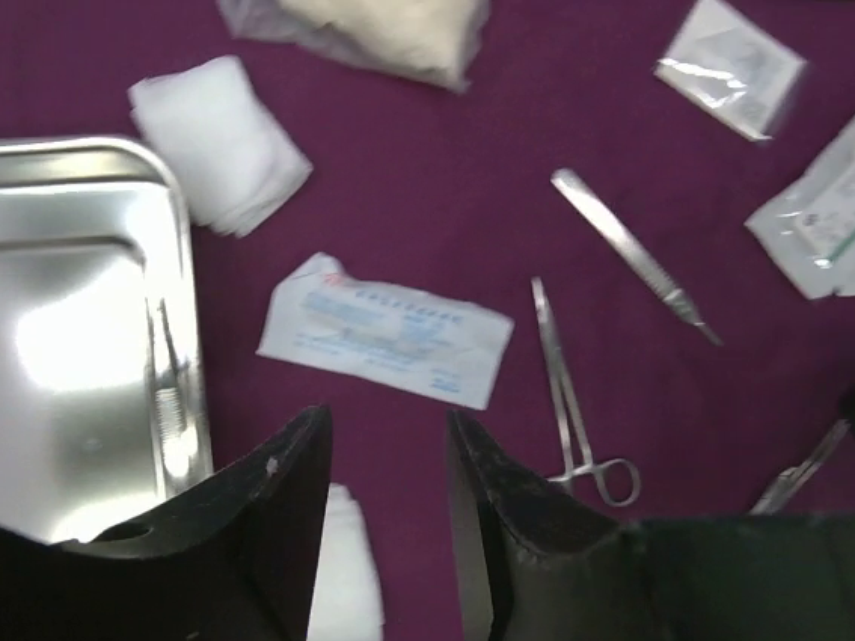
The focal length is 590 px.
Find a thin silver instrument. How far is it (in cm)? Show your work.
Location: (566, 180)
Edge pixels: (556, 170), (719, 344)
Size in pixels = √((719 − 556)² + (344 − 170)²) = 238 px
True size ≈ 12.4 cm
Depth = focal length × true size / size in pixels = 590 × 12.4 / 238 = 30.7 cm
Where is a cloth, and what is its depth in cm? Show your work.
Location: (239, 166)
Edge pixels: (173, 75), (268, 214)
Size in pixels = √((268 − 173)² + (214 − 75)²) = 168 px
True size ≈ 7.2 cm
Depth = focal length × true size / size in pixels = 590 × 7.2 / 168 = 25.3 cm
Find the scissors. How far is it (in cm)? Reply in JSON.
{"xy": [563, 391], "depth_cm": 30.0}
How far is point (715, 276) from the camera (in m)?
0.304
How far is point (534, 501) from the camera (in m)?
0.086
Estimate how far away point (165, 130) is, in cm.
25.9
